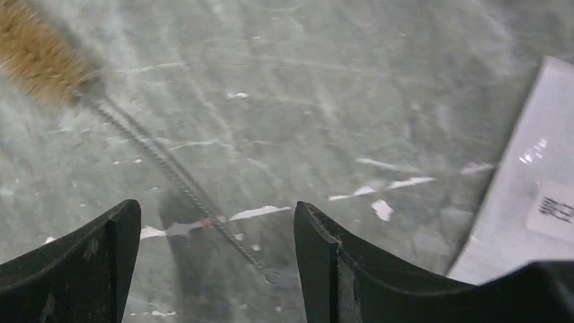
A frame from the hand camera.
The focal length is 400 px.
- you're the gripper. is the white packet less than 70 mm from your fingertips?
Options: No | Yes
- No
